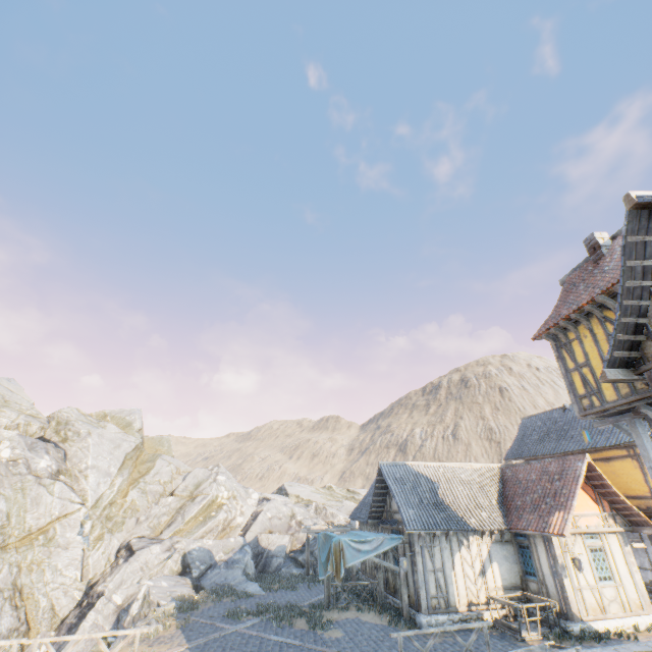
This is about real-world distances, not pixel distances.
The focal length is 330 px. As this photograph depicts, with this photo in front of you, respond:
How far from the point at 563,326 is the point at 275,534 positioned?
81.3ft

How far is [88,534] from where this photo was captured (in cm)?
2155

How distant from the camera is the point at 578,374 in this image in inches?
421

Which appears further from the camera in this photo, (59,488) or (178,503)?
(178,503)

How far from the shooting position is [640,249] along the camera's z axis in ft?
22.0

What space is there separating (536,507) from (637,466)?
217 inches

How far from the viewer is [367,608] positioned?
15438mm

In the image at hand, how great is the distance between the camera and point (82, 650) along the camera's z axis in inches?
650

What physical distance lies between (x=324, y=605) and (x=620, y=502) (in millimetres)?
14334

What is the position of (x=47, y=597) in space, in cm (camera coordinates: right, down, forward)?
(-1600, 1559, 1872)

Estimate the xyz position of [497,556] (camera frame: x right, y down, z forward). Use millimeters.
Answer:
(8026, 10789, 15242)

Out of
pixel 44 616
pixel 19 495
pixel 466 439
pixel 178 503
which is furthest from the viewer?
pixel 466 439

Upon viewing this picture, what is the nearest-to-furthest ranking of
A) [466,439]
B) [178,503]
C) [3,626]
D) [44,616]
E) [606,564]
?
[606,564] → [3,626] → [44,616] → [178,503] → [466,439]

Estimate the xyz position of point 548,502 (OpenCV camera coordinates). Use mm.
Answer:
(10029, 7963, 14688)

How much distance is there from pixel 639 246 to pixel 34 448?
33.4 m

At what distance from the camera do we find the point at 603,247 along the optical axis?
1162 centimetres

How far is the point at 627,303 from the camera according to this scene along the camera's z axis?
6.84 m

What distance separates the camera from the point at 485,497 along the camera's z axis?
17156 mm

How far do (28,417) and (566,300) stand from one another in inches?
1427

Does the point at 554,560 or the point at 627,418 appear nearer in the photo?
the point at 627,418

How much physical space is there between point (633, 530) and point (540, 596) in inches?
206

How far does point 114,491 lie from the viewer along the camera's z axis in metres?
24.6

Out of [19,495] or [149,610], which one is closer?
[149,610]
